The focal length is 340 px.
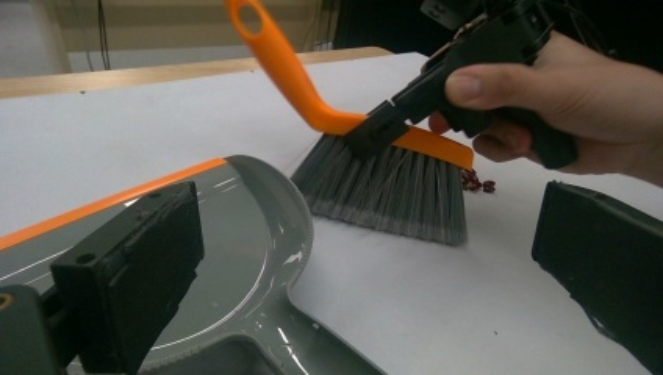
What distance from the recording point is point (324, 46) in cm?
186.6

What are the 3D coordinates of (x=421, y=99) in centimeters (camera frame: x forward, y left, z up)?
(20.6, -5.5, 5.4)

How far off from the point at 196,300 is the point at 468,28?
22.6 cm

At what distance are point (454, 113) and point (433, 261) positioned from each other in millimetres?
103

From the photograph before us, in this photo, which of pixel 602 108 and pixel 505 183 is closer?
pixel 602 108

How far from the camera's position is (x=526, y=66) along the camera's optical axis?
0.19 meters

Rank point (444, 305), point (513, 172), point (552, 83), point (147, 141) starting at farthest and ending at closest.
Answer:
point (513, 172)
point (147, 141)
point (444, 305)
point (552, 83)

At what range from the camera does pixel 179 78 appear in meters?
0.45

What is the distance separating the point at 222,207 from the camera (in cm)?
24.4

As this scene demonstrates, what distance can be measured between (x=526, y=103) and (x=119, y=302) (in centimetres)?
20.7

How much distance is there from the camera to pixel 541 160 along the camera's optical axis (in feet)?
0.76

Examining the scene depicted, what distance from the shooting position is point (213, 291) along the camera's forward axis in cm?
18.9

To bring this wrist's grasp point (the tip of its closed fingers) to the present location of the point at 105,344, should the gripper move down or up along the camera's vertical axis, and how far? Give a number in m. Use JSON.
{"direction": "down", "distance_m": 0.020}

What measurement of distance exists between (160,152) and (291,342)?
0.21m

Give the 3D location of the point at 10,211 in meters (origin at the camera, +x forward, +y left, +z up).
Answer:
(0.208, 0.198, -0.015)

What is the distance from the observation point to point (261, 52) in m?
0.22

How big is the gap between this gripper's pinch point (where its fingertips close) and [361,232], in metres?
0.14

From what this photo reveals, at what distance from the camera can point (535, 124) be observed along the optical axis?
0.22m

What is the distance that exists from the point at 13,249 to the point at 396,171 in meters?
0.23

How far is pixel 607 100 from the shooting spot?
0.18 m

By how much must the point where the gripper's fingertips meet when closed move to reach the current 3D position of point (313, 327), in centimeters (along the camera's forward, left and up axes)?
(3.3, 1.7, -5.3)

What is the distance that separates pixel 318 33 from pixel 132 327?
6.501 feet

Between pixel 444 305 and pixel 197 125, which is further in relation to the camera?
pixel 197 125

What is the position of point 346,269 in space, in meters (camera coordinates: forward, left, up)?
(0.221, -0.010, -0.053)

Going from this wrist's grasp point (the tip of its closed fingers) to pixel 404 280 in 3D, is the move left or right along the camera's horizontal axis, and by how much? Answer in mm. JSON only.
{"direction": "right", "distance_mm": 38}

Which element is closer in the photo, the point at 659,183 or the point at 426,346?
the point at 426,346

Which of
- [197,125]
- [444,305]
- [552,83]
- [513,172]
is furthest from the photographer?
[513,172]
